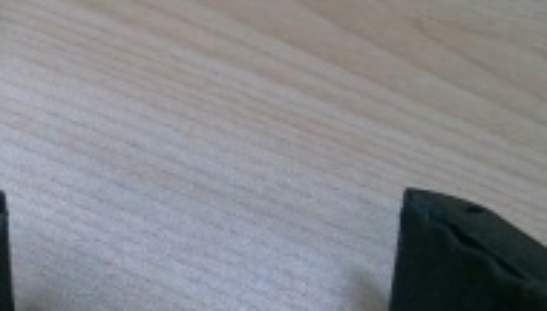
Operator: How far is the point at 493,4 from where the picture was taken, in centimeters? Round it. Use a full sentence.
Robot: From the viewpoint of this photo, the point at 493,4 is 16 cm away.
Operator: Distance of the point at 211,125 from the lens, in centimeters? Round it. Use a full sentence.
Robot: Measured from the camera, the point at 211,125 is 13 cm away.
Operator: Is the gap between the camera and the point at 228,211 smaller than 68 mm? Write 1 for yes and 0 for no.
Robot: 0
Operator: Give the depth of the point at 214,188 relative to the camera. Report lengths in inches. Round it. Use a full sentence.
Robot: The distance between the lens and the point at 214,188 is 5 in.
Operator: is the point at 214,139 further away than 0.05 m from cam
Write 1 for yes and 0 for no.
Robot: 1
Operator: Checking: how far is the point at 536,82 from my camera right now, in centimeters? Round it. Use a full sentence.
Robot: The point at 536,82 has a depth from the camera of 15 cm.
